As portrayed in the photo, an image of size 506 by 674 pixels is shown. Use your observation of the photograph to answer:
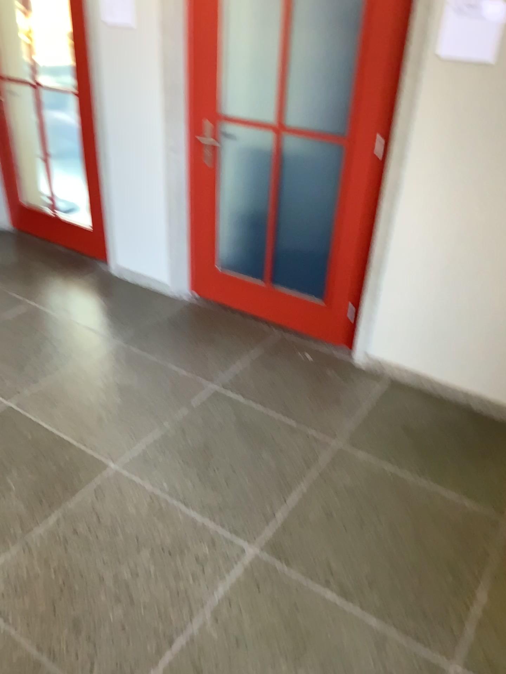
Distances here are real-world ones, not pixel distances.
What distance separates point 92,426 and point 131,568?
77cm

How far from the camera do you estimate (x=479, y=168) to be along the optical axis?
229cm

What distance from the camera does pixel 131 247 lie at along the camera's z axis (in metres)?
3.66

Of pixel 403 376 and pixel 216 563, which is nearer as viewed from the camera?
pixel 216 563

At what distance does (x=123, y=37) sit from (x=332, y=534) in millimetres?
2675

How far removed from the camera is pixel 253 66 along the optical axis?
3.79 meters

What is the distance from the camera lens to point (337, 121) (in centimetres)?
362

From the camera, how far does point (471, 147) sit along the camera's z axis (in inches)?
89.6

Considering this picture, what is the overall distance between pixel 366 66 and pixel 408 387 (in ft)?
5.02

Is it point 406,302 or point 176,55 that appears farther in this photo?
point 176,55

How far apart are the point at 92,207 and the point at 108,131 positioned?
0.53 meters

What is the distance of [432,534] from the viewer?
2.09 metres

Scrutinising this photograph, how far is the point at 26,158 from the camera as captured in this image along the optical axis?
413 cm

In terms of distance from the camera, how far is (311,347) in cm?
315

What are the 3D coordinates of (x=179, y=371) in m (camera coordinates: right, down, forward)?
(-0.38, 0.22, 2.90)

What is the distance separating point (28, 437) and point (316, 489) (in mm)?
1252

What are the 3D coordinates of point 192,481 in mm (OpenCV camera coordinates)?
(-240, 612, 2252)

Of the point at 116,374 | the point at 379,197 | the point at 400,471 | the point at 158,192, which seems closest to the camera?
the point at 400,471

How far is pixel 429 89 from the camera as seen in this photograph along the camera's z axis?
2291mm

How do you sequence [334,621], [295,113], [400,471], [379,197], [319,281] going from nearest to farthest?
1. [334,621]
2. [400,471]
3. [379,197]
4. [319,281]
5. [295,113]

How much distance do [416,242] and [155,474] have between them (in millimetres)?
1549

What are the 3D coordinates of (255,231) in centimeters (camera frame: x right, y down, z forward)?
(2, -63, 357)

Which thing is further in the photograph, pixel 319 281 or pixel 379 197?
pixel 319 281
